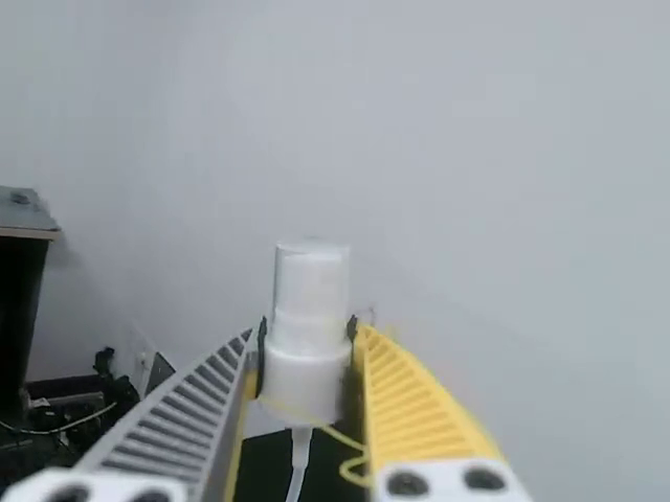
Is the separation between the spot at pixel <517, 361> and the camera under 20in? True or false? true
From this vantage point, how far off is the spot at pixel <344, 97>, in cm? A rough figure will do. 57cm
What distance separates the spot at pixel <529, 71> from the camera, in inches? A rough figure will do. 17in
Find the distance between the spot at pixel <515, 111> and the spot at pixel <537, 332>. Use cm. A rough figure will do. 20cm
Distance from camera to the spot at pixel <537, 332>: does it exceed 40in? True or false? false
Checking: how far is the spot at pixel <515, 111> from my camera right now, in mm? 436mm
